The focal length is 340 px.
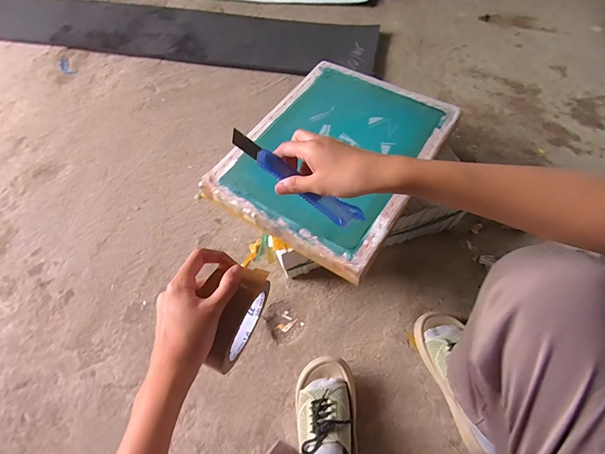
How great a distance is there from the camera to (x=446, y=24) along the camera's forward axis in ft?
3.897

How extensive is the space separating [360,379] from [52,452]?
0.556 m

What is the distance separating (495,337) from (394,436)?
0.367m

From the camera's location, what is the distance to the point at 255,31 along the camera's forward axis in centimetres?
117.4

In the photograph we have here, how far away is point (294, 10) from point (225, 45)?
29.0cm

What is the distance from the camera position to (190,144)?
928mm

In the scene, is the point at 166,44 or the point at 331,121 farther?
the point at 166,44

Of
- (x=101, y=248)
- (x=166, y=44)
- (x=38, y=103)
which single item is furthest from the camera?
(x=166, y=44)

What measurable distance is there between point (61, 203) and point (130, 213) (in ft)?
0.585

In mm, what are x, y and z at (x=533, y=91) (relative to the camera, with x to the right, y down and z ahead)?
(690, -406, 1014)

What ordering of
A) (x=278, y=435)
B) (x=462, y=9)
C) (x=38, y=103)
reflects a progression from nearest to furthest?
(x=278, y=435) < (x=38, y=103) < (x=462, y=9)

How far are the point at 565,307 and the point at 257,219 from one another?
1.502 ft

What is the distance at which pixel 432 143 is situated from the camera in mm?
684

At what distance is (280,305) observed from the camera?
2.355 feet

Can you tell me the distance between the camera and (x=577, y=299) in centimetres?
29.2

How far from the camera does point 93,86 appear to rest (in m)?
1.054

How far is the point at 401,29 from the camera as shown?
1.239 meters

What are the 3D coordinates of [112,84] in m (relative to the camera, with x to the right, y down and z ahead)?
(-0.595, -0.445, 1.059)

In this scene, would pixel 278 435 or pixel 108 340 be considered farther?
pixel 108 340

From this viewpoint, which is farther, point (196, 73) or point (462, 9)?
point (462, 9)

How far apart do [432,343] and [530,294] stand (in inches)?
14.22

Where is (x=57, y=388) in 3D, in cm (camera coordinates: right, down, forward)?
(-46.0, 30.2, 63.5)

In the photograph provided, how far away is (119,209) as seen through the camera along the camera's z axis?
83.1 cm
